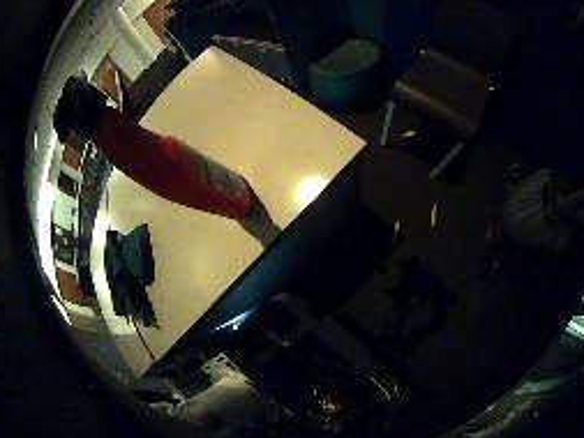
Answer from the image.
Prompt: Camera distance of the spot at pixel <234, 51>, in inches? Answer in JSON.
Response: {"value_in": 50}

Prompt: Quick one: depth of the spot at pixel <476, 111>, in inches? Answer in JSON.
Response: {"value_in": 14}

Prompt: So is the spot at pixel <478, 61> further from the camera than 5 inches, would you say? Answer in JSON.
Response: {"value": true}

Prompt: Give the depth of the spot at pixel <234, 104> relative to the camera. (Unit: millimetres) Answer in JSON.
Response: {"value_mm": 341}

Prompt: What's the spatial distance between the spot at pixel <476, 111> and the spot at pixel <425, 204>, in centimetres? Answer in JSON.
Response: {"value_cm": 61}

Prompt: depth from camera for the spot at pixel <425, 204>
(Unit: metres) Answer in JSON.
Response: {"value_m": 0.85}

